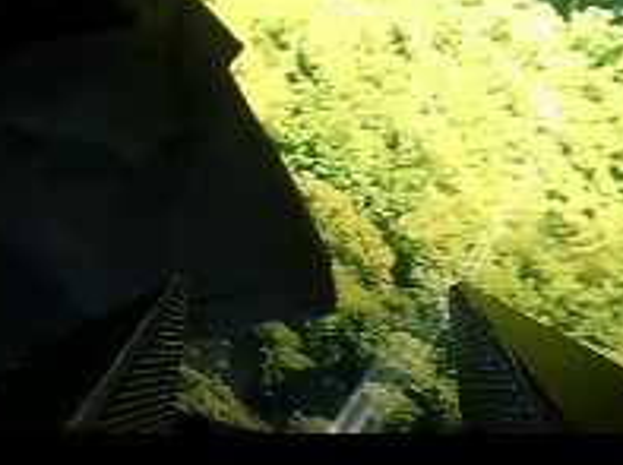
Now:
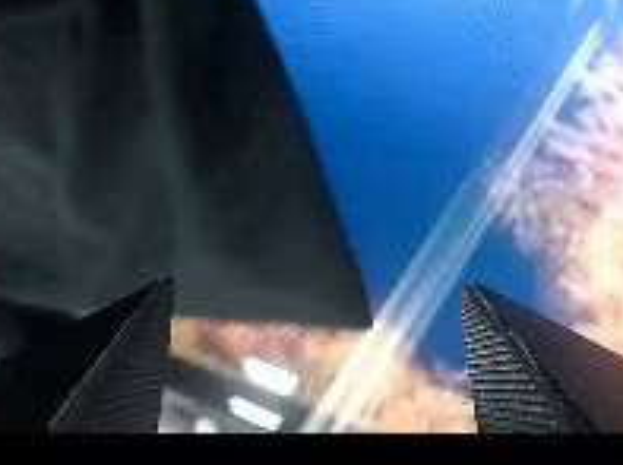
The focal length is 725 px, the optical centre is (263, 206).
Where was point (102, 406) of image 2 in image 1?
on the gripper
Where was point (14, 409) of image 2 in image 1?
on the gripper
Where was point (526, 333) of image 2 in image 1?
on the gripper
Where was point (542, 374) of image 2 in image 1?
on the gripper
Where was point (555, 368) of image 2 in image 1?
on the gripper
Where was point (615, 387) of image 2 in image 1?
on the gripper
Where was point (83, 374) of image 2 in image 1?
on the gripper
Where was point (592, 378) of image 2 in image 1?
on the gripper
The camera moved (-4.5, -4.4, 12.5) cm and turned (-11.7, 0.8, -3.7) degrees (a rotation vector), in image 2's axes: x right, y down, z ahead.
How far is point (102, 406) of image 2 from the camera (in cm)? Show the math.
Same point in image 1: it moves with the camera, so can't triangulate
Estimated depth ≈ 13.9 cm
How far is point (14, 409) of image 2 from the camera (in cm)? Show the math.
Same point in image 1: it moves with the camera, so can't triangulate
Estimated depth ≈ 10.9 cm
